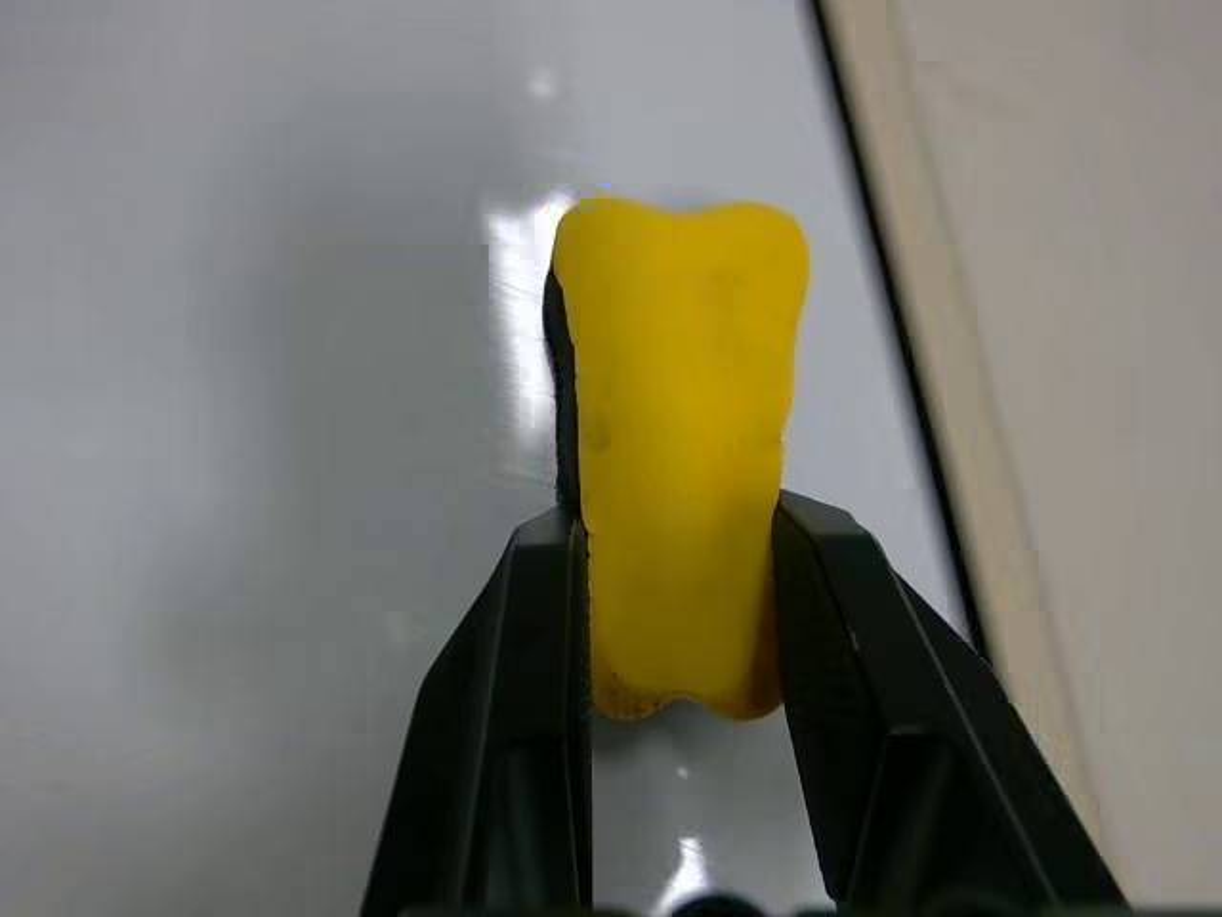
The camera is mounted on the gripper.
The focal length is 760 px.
The longest measurement of the eraser at 684,516 is around 2.5 in.
The eraser at 684,516 sits 3.6 in from the camera.
The physical width of the eraser at 684,516 comes out to 1.2 in.
